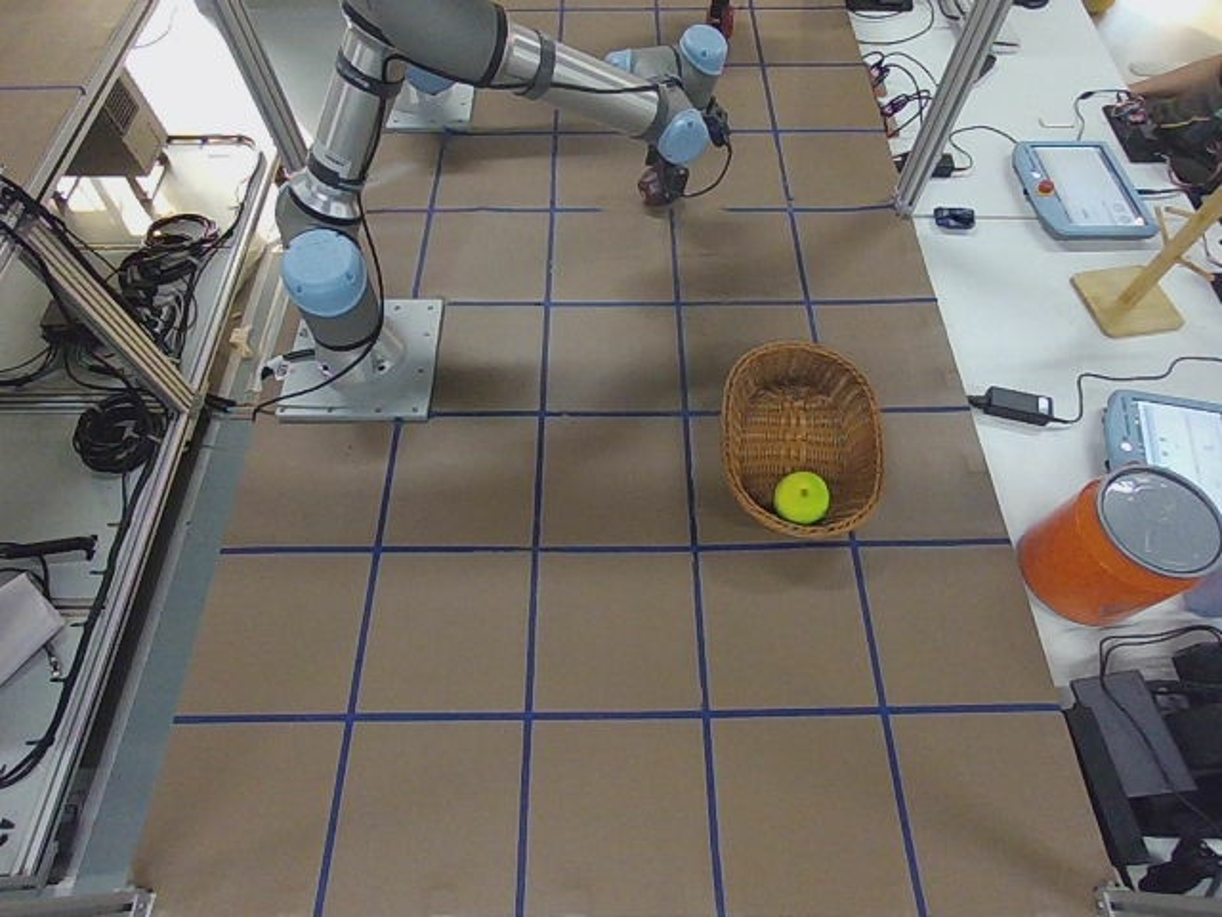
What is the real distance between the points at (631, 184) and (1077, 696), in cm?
117.6
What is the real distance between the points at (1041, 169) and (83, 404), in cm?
250.3
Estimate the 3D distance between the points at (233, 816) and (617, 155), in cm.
134.6
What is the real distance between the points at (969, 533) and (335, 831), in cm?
97.3
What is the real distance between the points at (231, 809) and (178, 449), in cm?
133.2
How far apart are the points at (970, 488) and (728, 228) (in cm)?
66.4
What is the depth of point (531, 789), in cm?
90.3
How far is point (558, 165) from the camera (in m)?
1.493
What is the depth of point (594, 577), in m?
1.041
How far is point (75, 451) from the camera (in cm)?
186.8
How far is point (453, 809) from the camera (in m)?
0.891
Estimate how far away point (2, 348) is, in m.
2.064
